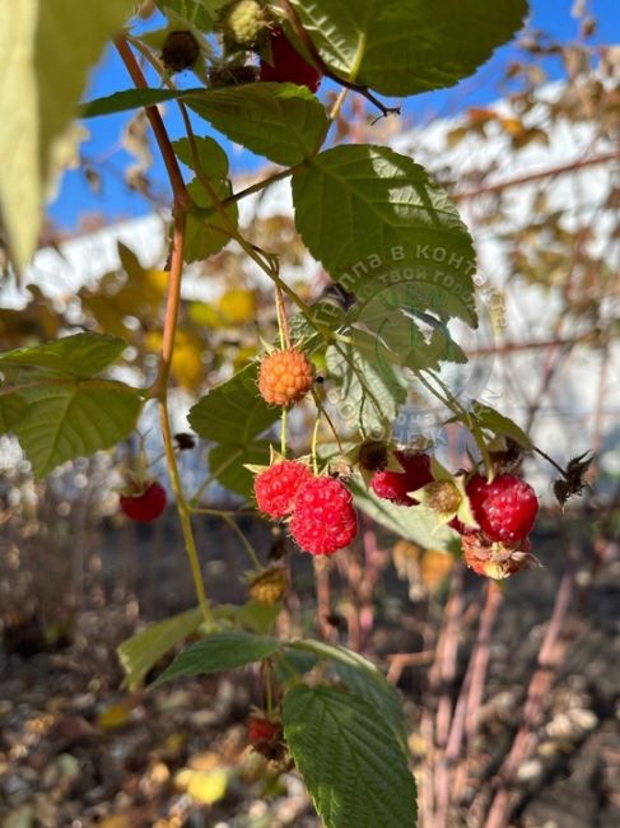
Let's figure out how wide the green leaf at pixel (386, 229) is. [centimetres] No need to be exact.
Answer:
Approximately 4 cm.
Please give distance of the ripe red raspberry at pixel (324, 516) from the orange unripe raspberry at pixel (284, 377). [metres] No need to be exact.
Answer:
0.04 m or so.
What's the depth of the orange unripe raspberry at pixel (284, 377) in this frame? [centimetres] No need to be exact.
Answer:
That's 30 cm.
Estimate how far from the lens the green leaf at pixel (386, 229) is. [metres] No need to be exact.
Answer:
The depth is 0.31 m.
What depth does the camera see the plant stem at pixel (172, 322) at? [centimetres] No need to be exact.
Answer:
Around 31 cm.
